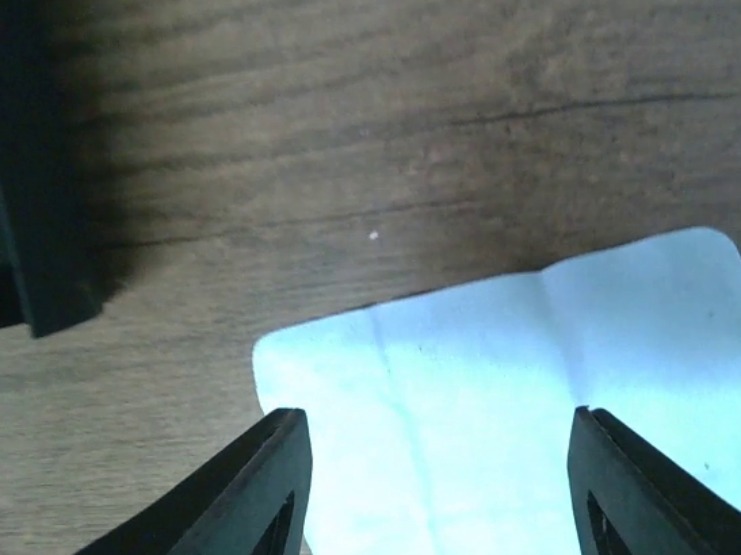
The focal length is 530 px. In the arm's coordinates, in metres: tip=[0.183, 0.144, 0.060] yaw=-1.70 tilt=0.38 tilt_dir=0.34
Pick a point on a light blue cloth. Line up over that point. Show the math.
Light blue cloth: at (440, 395)
Spot straight below the gripper: (472, 355)
Offset right in the image ~ -0.008 m
Offset up in the image ~ -0.012 m
Image right, in the arm's axes = (cos(yaw), sin(yaw)) = (cos(-1.70), sin(-1.70)) = (-0.129, -0.992)
Image up, in the arm's axes = (-sin(yaw), cos(yaw)) = (0.992, -0.129)
Move = offset right * image right + offset up * image up = -0.008 * (-0.129, -0.992) + (-0.012) * (0.992, -0.129) = (-0.011, 0.009) m
Target = tip + move = (0.183, 0.144) + (-0.011, 0.009) = (0.172, 0.153) m
Length of the move = sqrt((-0.011)**2 + 0.009**2) = 0.014 m
Lined up before the move (within 0.02 m)? 0.014 < 0.02, so yes
